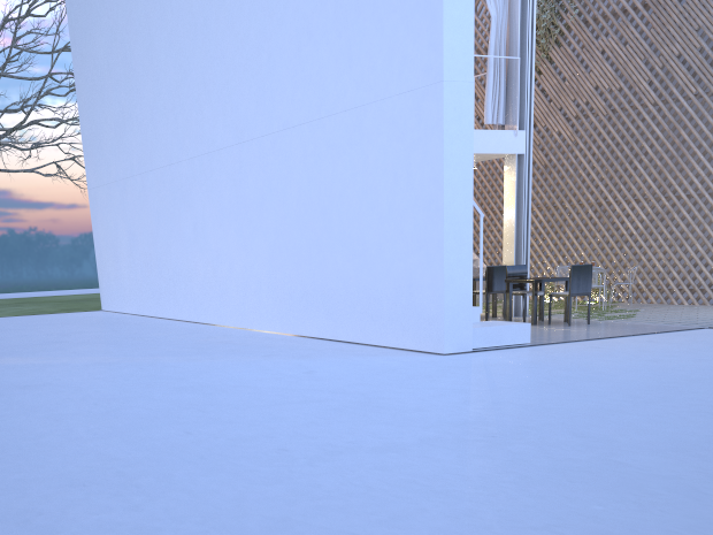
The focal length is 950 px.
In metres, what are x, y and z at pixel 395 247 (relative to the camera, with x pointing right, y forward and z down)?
(0.23, 5.94, -0.10)

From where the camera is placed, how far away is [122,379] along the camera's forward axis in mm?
4995

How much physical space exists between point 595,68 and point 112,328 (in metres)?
5.03

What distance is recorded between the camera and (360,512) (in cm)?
217

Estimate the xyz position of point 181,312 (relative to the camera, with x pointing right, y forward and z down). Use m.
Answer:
(-1.70, 9.49, 0.42)

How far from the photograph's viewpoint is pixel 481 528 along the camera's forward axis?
2001 mm

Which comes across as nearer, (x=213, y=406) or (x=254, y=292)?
(x=213, y=406)

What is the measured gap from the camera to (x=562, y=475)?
8.11 ft

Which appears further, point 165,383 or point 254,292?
point 254,292

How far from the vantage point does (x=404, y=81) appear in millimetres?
5811

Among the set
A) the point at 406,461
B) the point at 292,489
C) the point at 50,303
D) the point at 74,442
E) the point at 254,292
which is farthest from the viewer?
the point at 50,303

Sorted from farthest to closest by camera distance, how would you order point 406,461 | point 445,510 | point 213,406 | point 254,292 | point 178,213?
point 178,213 > point 254,292 > point 213,406 > point 406,461 > point 445,510

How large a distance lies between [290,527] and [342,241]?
4.51 metres

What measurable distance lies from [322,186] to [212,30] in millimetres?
2152

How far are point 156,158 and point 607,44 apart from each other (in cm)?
424

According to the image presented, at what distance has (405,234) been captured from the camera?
5.83 metres

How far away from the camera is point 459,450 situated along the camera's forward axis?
9.34ft

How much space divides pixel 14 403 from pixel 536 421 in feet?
7.73

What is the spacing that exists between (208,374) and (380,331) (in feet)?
4.68

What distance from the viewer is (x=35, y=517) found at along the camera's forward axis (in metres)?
2.23

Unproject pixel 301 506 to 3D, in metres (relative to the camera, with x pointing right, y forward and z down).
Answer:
(-0.13, 2.24, 0.56)

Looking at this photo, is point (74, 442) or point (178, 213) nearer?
point (74, 442)

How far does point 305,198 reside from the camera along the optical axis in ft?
22.9
